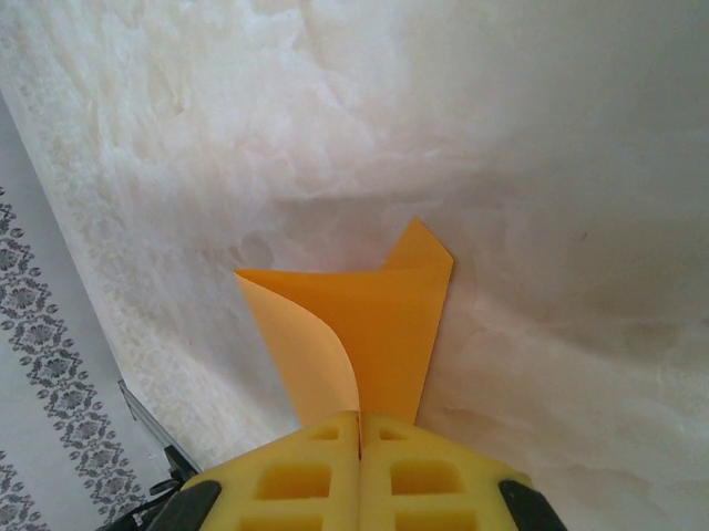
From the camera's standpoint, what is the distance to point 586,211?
8.5cm

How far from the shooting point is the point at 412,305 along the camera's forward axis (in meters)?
0.118

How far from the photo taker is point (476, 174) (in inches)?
3.92

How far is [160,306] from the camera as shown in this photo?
345 millimetres

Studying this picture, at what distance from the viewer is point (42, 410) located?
2.141 feet

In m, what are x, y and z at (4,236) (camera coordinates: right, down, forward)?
(-0.482, -0.047, 0.594)

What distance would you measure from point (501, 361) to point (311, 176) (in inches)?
3.21

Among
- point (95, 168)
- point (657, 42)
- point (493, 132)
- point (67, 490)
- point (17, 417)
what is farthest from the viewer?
point (67, 490)

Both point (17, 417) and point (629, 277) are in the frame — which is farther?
point (17, 417)

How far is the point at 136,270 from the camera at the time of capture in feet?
1.177

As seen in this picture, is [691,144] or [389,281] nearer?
[691,144]

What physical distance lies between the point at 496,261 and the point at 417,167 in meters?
0.031

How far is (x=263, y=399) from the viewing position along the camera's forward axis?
25.4 centimetres

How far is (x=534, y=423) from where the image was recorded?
0.375 ft

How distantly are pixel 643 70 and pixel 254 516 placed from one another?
0.296ft

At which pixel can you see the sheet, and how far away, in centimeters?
[377, 321], 11.7 centimeters

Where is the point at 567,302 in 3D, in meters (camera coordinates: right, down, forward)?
(0.047, 0.007, 0.095)
